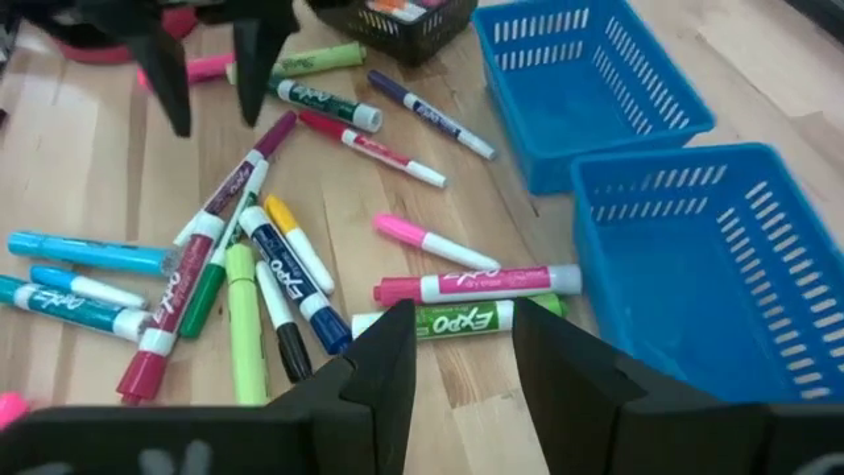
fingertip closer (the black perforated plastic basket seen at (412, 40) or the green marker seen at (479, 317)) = green marker
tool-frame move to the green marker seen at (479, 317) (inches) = right 0.8, then down 2.7, then forward 4.5
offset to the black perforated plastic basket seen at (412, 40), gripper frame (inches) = left 0.9, then up 3.4, then forward 11.2
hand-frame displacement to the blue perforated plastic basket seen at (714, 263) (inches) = right 6.6, then down 1.9, then forward 5.7
